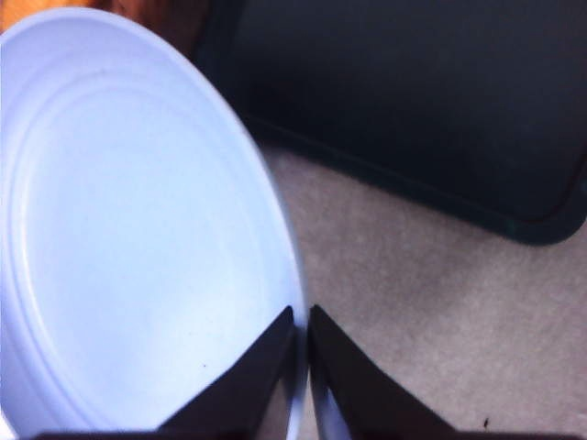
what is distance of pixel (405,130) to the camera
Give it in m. It's 0.252m away.
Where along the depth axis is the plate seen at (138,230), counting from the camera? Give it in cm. It's roughly 16.0cm from the lens.
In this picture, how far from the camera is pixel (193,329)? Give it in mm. I'd estimate 156mm.
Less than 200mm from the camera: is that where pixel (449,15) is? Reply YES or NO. NO
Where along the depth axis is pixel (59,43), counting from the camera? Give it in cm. Roughly 14.0cm.
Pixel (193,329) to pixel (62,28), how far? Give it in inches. It's about 4.4in.
